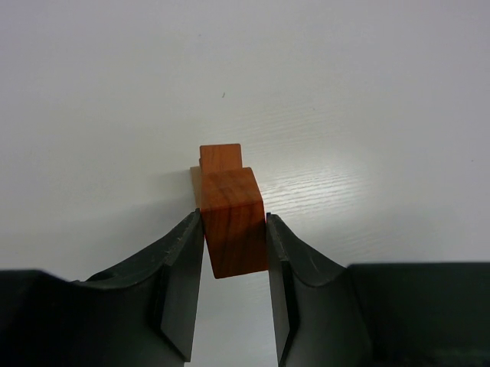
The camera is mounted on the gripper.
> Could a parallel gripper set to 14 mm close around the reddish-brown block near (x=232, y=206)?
No.
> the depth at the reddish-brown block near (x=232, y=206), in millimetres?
136 mm.
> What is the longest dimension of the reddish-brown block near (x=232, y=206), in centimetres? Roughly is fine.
5 cm.
